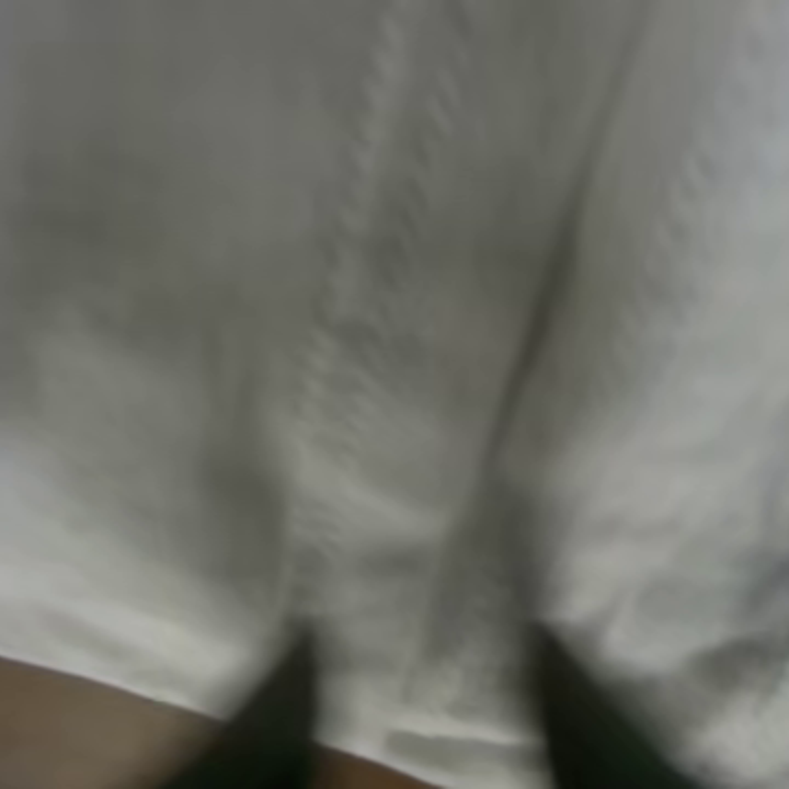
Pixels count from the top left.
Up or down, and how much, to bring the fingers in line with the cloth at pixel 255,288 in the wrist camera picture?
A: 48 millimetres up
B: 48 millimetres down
A

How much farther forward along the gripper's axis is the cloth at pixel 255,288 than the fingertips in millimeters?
6 millimetres.

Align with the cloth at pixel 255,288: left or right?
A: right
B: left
B

